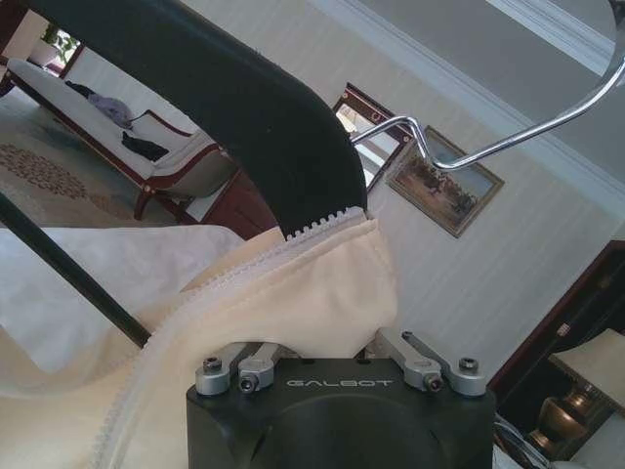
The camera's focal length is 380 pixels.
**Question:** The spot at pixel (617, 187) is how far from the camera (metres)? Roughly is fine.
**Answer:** 3.13 metres

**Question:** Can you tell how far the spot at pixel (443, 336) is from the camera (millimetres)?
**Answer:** 3349 millimetres

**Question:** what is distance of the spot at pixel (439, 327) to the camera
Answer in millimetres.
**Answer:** 3363 millimetres

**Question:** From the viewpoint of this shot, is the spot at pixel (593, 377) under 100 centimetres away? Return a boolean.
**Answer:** False

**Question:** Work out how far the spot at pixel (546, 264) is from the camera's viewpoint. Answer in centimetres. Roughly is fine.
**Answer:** 323 centimetres

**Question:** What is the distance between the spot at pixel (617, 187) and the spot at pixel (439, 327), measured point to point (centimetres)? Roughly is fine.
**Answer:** 186 centimetres

